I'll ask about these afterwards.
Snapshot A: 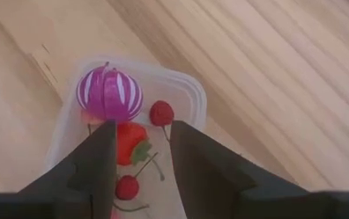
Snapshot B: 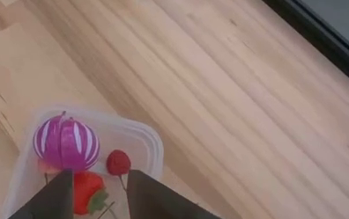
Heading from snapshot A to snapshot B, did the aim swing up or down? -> Up.
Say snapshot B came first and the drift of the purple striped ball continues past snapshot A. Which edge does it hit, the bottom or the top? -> The top.
